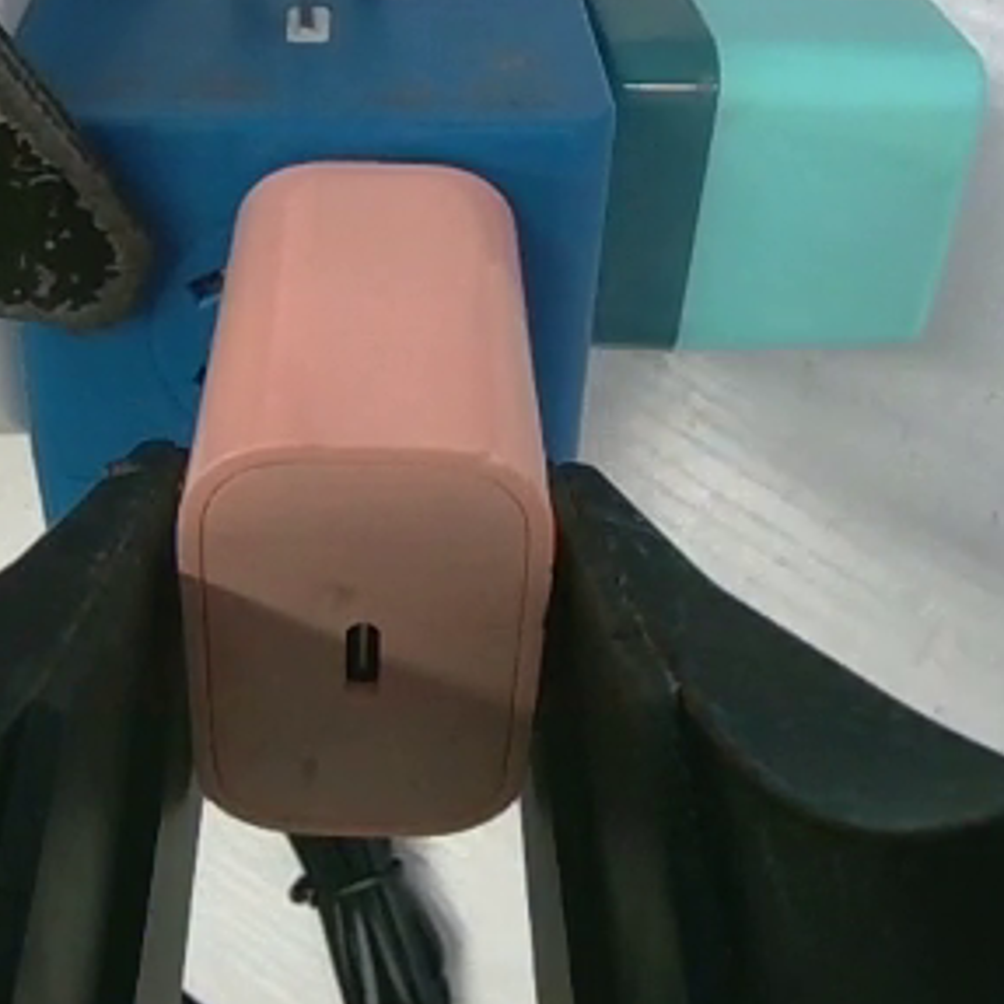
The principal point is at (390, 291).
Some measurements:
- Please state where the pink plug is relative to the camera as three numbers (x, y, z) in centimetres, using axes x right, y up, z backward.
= (-0.2, -1.3, -10.7)
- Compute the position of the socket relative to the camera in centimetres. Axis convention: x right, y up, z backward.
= (-0.7, 2.1, -14.6)
